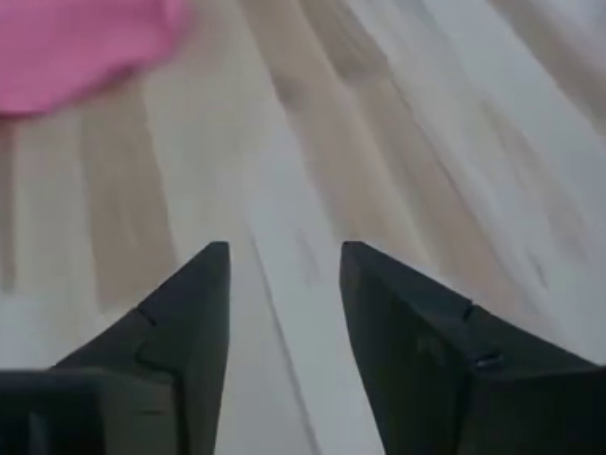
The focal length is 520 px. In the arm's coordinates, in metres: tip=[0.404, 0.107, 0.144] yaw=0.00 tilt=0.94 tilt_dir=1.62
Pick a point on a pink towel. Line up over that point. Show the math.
Pink towel: at (2, 47)
Where the gripper would land: (283, 398)
Error right in the picture ≈ -0.194 m
Error up in the picture ≈ 0.237 m
Picture right, in the arm's axes = (cos(yaw), sin(yaw)) = (cos(0.00), sin(0.00)) = (1.000, 0.000)
Picture up, in the arm's axes = (-sin(yaw), cos(yaw)) = (0.000, 1.000)
Move = error right * picture right + error up * picture up = -0.194 * (1.000, 0.000) + 0.237 * (0.000, 1.000) = (-0.194, 0.237) m
Target = tip + move = (0.404, 0.107) + (-0.194, 0.237) = (0.210, 0.344) m
Distance to move = sqrt((-0.194)^2 + 0.237^2) = 0.306 m
Already lined up (within 0.02 m)? 0.306 >= 0.02, so no
